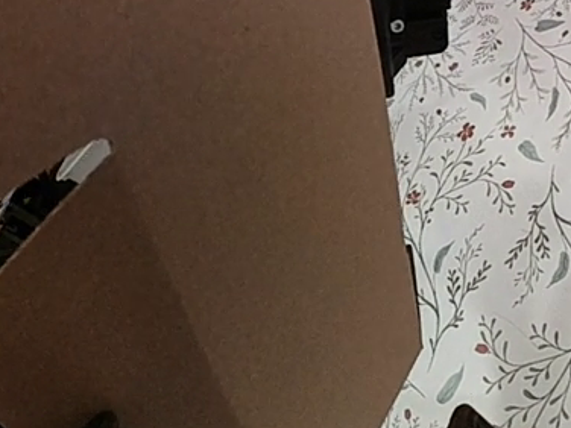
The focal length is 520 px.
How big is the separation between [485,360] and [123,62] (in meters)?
0.321

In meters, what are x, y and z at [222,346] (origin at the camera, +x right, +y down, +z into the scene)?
(-0.013, 0.027, 0.103)

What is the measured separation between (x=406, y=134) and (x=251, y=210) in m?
0.434

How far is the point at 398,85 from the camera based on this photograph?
563 millimetres

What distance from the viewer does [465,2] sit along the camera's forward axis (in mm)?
545

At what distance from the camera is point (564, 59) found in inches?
15.49

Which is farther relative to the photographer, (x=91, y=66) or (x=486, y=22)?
(x=486, y=22)

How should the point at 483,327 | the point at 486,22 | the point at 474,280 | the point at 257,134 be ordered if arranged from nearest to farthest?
the point at 257,134 → the point at 483,327 → the point at 474,280 → the point at 486,22

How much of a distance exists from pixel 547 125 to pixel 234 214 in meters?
0.363

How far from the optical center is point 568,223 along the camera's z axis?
325mm

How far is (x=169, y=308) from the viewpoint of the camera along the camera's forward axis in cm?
9.0

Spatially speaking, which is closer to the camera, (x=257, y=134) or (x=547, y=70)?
(x=257, y=134)

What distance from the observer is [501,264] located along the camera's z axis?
35.3 centimetres

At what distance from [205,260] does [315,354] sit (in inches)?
2.06

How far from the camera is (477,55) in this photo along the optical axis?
484 mm

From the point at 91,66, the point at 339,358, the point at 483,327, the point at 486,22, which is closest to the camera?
the point at 91,66

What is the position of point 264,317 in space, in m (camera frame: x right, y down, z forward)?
(-0.004, 0.023, 0.112)

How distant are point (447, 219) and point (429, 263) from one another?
0.041 metres

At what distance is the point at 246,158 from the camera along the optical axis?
0.099m

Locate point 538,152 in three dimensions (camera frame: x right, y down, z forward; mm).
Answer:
(199, -46, 373)

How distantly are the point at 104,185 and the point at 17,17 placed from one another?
1.12 inches

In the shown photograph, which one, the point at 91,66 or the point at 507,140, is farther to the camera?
the point at 507,140

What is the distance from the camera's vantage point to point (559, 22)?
418 mm
